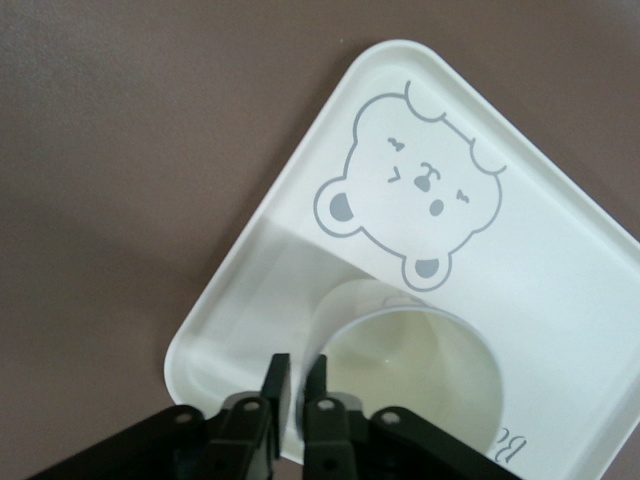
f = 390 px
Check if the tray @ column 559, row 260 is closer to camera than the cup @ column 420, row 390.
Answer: no
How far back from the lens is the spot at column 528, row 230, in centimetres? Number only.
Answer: 23.5
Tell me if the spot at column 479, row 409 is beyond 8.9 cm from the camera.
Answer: yes
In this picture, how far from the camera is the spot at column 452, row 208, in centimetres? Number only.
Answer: 22.0
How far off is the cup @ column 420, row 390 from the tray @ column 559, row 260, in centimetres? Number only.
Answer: 12.9
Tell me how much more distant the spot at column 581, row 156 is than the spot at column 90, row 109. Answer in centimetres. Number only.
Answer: 6.7
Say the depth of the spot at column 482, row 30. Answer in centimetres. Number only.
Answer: 21.1
